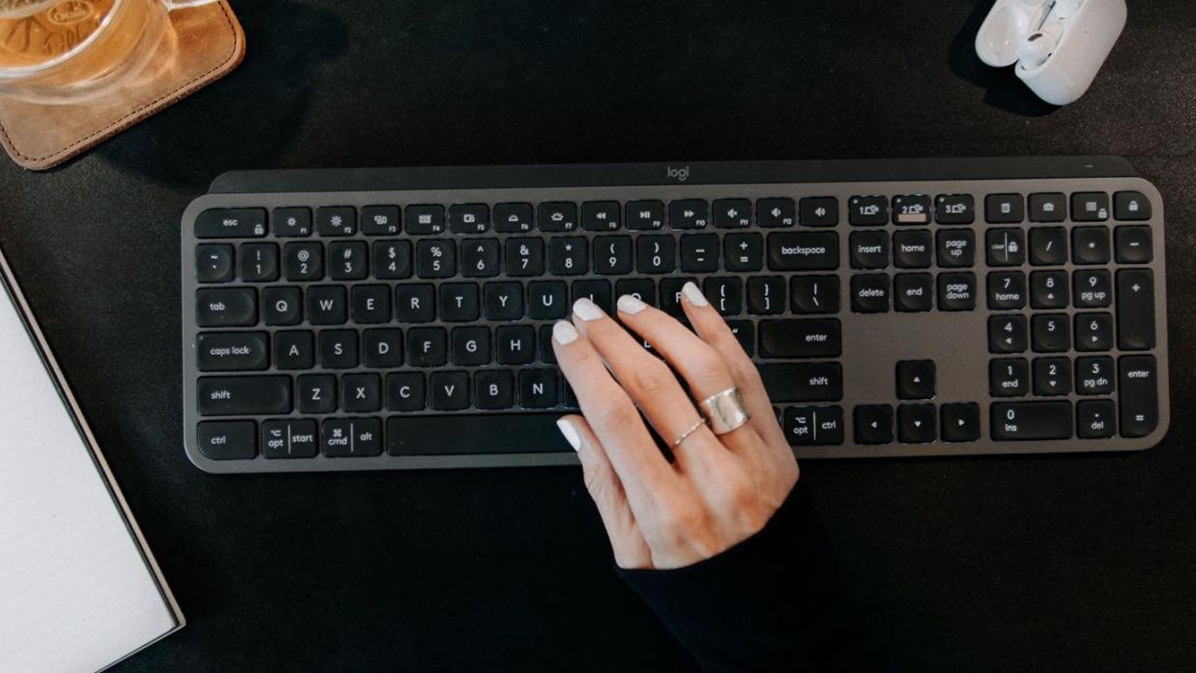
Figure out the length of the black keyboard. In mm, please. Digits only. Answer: 439
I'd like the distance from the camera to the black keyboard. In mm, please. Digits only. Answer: 500
